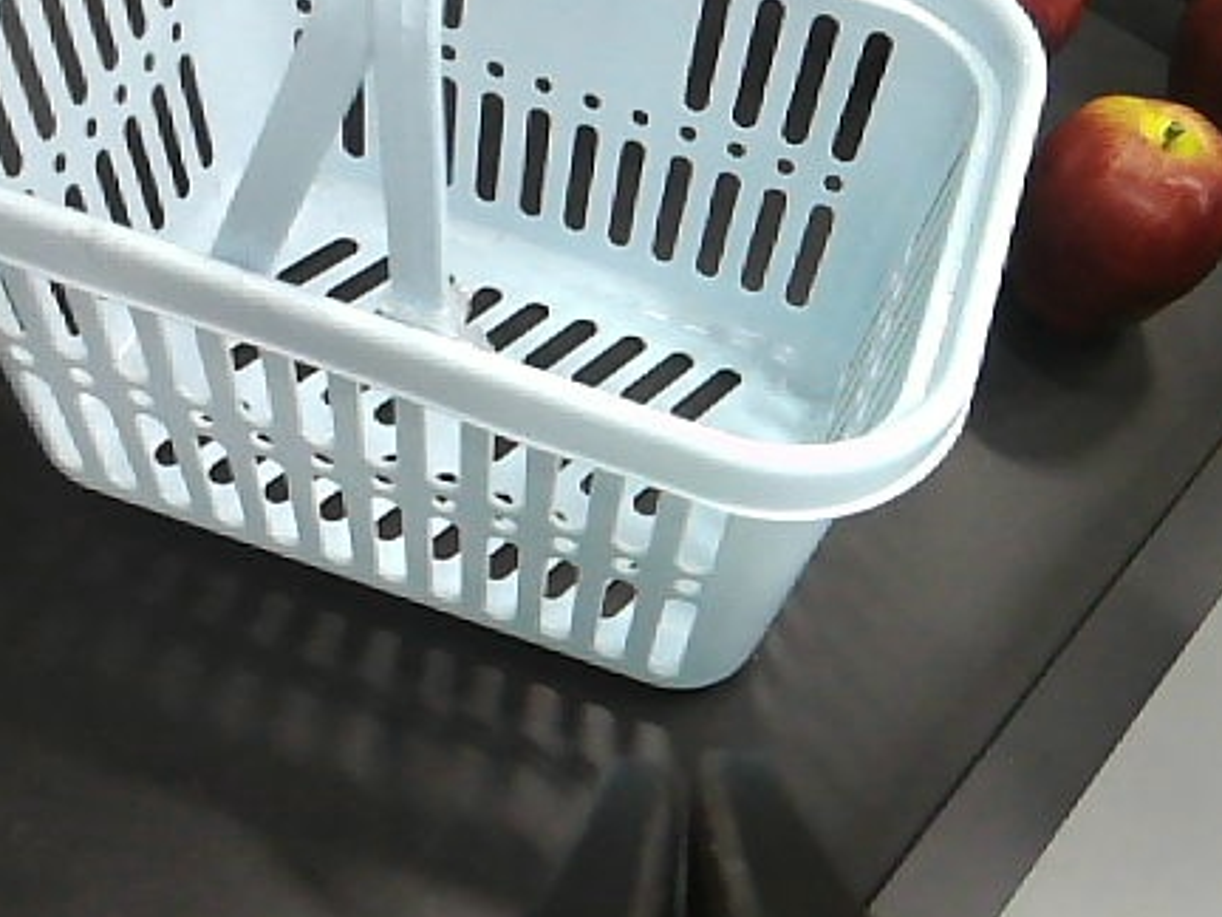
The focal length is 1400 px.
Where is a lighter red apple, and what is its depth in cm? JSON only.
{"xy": [1130, 210], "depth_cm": 46.2}
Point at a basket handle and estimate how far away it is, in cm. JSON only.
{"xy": [374, 18], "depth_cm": 23.3}
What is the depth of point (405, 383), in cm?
28.4
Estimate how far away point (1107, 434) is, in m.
0.498
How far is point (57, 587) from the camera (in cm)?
40.0
